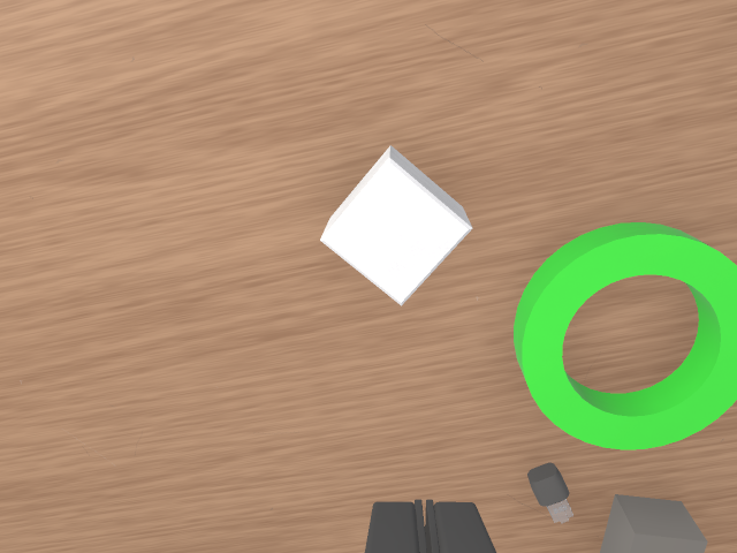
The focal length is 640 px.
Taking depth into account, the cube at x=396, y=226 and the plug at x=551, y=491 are 18 cm apart.
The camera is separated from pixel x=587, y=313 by 33 cm.
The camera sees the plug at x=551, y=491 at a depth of 35 cm.
